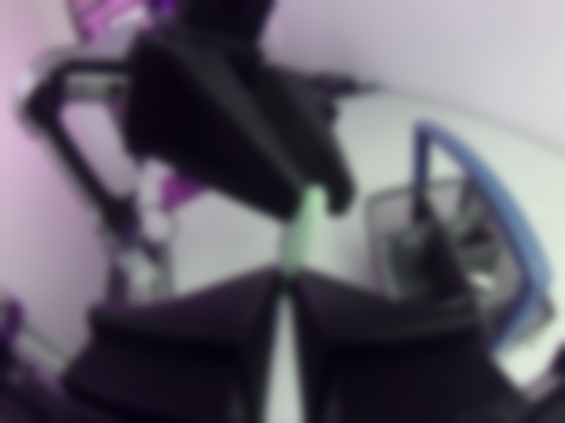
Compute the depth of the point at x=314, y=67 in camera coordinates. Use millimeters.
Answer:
1309
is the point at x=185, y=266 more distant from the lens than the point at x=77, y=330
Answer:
No
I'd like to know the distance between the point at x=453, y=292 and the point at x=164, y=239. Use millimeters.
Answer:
565
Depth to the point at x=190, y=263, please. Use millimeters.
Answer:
493
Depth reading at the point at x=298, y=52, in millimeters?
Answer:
1374
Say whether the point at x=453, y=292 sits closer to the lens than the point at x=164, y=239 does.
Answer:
Yes
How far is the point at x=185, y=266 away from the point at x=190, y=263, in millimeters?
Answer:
11
